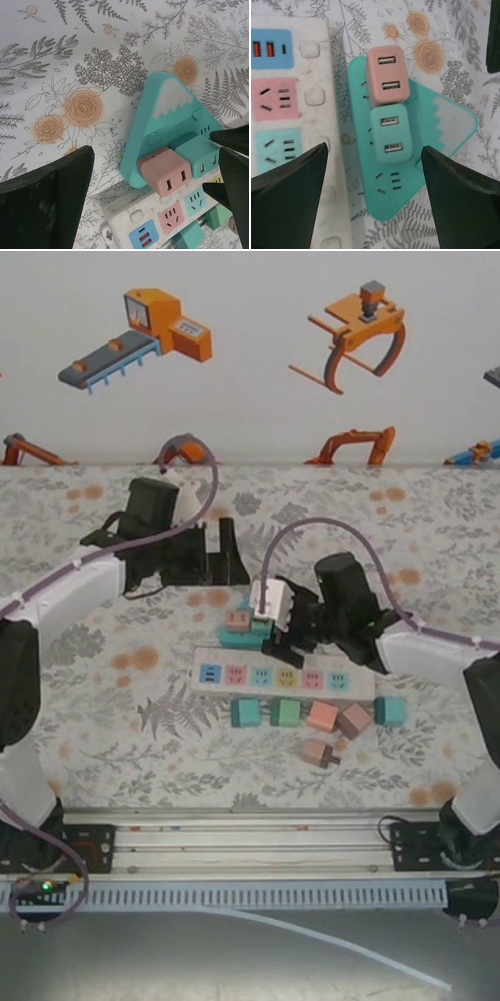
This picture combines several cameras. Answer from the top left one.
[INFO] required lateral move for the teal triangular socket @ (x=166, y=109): right
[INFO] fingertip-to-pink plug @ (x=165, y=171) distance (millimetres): 54
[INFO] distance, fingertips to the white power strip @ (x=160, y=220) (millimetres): 150
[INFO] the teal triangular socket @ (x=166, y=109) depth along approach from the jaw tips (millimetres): 77
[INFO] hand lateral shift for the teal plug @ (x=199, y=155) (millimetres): right 46
